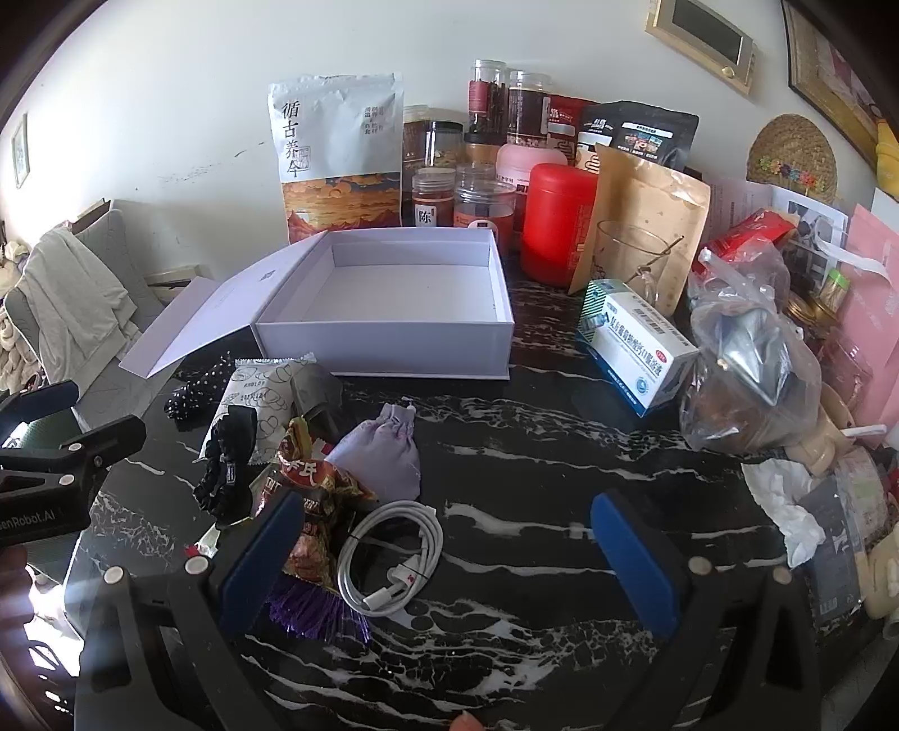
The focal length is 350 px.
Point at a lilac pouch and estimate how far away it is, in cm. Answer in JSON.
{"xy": [379, 452], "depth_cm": 21.2}
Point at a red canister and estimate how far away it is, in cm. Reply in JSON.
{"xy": [560, 194], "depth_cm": 34.3}
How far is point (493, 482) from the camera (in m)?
0.236
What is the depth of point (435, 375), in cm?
30.5
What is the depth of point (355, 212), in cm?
41.3
